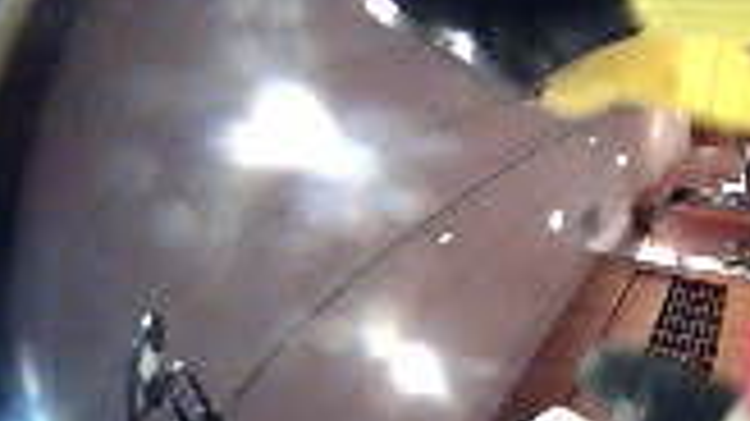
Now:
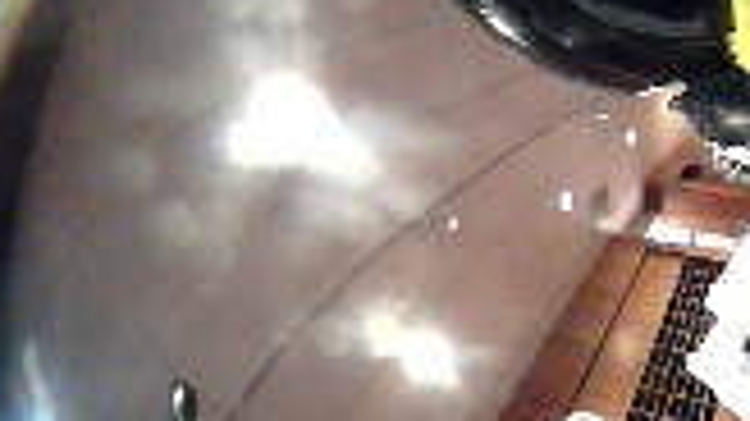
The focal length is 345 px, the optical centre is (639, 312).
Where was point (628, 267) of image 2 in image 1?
[616, 288]
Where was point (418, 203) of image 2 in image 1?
[416, 212]
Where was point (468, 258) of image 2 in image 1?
[463, 269]
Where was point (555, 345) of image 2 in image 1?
[544, 361]
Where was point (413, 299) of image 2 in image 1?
[409, 306]
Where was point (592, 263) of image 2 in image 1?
[581, 282]
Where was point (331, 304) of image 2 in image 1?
[329, 307]
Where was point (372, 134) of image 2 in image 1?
[371, 141]
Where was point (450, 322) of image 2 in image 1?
[443, 331]
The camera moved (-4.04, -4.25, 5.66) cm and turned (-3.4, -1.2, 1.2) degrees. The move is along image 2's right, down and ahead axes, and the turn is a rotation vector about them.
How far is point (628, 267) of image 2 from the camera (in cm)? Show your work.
Same point in image 1: (616, 288)
Lens distortion: small
With the camera's turn undone = (616, 288) rotated by (3.4, 1.2, -1.2) degrees = (622, 268)
Disparity in x = 622 - 628 = -6 px, too small to triangulate
Depth by eye ≈ 480.5 cm
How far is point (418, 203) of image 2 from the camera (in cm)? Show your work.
Same point in image 1: (416, 212)
Lens distortion: too large to triangulate
Depth by eye ≈ 206.4 cm
